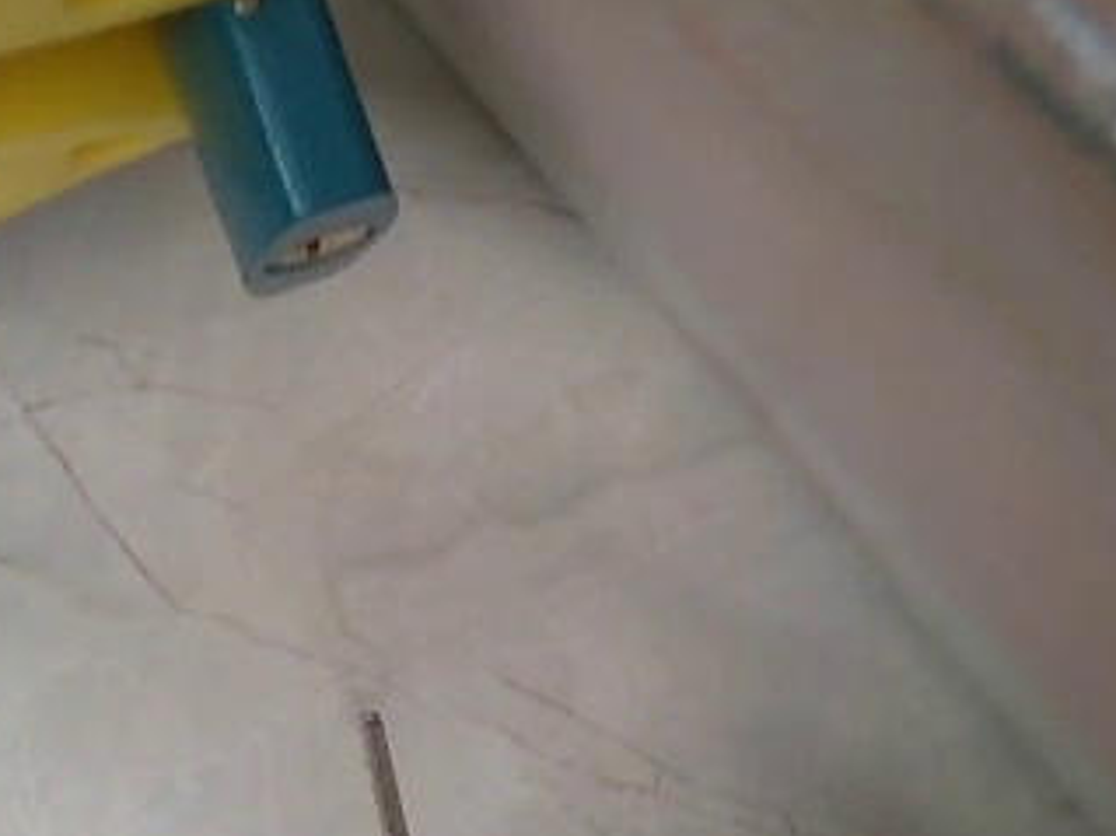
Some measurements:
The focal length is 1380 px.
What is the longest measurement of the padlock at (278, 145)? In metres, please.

0.019 m.

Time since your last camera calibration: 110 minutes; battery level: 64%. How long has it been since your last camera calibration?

110 minutes

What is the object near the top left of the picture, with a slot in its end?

It looks like a blue padlock with a keyhole in its end.

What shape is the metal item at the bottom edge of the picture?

Thin and straight, like a rod

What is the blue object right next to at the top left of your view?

The blue object is right next to the yellow parts at the top left.

